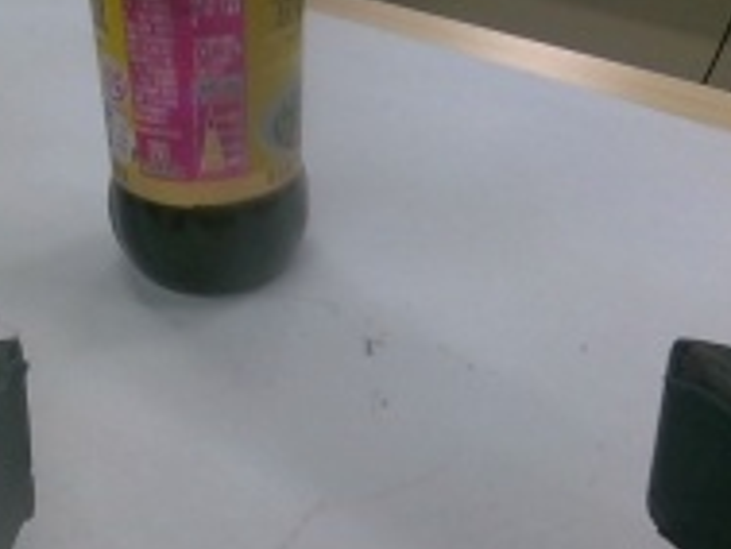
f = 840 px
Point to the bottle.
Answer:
(206, 102)
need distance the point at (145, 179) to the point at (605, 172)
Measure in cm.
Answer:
approx. 19.8 centimeters
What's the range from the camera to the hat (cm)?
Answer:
no hat in this image
